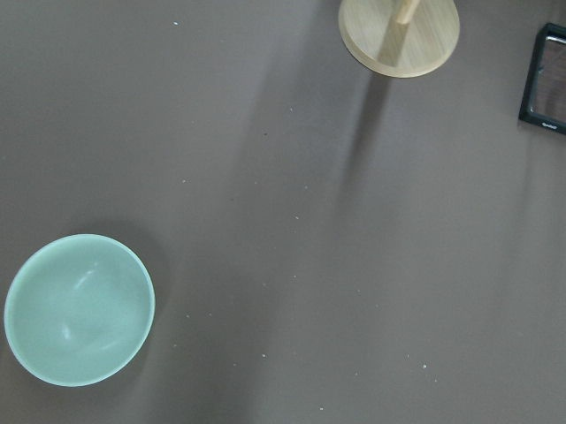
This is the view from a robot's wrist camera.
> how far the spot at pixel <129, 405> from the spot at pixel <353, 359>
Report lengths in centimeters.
23.0 cm
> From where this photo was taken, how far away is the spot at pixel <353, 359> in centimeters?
42.5 cm
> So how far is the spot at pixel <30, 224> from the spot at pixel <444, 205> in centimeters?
46.1 cm
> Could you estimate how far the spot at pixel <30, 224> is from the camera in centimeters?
44.6 cm
